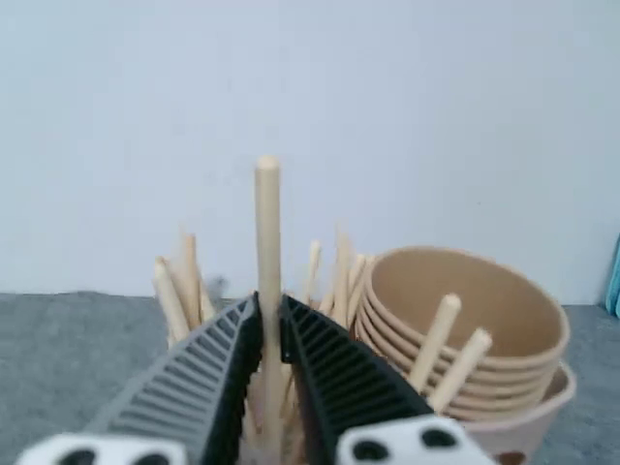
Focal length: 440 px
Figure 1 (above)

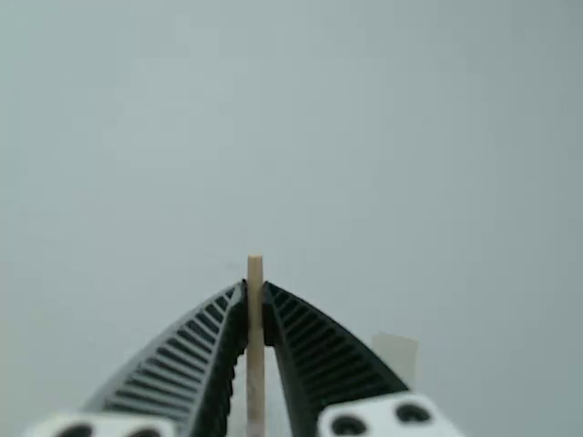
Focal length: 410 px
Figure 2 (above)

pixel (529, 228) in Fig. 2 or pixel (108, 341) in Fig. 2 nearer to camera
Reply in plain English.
Between pixel (529, 228) in Fig. 2 and pixel (108, 341) in Fig. 2, the one closer to the camera is pixel (108, 341) in Fig. 2.
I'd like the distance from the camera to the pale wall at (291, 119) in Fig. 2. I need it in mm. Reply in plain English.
The camera sees the pale wall at (291, 119) in Fig. 2 at a depth of 498 millimetres.
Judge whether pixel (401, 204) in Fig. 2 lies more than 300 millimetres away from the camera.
Yes.
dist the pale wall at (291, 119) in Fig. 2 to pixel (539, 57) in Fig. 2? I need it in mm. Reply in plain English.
The actual distance between the pale wall at (291, 119) in Fig. 2 and pixel (539, 57) in Fig. 2 is close to 348 millimetres.
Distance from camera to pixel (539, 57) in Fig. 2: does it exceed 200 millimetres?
Yes.
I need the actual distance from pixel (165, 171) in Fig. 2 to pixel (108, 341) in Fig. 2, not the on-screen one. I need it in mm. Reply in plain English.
From pixel (165, 171) in Fig. 2 to pixel (108, 341) in Fig. 2 it is 187 millimetres.
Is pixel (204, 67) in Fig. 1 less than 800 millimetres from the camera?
Yes.
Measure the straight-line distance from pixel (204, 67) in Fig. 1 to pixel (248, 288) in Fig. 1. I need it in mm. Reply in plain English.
The distance separating pixel (204, 67) in Fig. 1 and pixel (248, 288) in Fig. 1 is roughly 216 millimetres.
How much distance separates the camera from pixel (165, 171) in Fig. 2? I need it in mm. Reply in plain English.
The distance from the camera to pixel (165, 171) in Fig. 2 is 461 millimetres.
